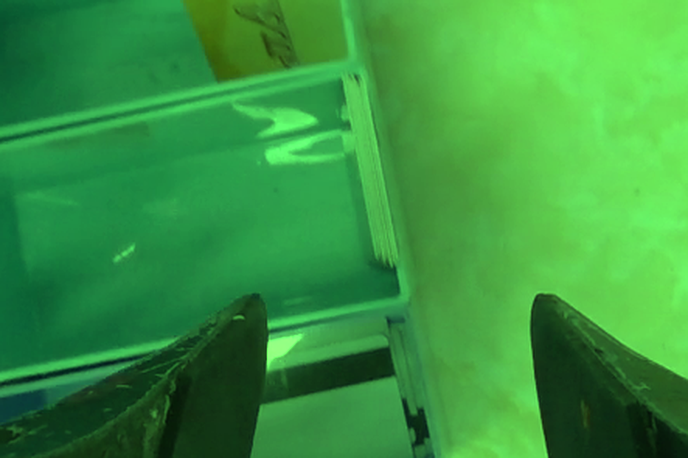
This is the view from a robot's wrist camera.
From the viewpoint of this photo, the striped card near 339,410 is 269 mm away.
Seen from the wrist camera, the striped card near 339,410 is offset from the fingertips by 27 mm to the left.
